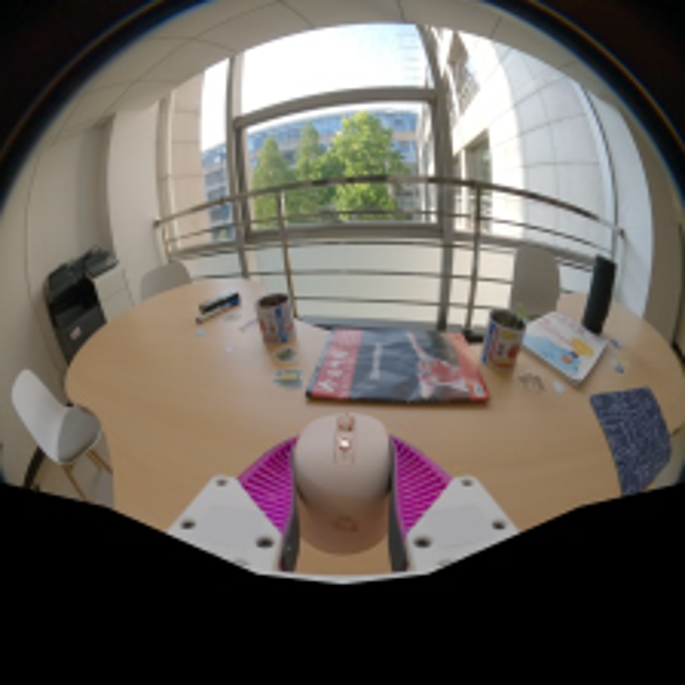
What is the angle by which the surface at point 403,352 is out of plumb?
89°
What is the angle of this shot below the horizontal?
31°
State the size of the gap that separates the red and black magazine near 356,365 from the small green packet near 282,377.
18 millimeters
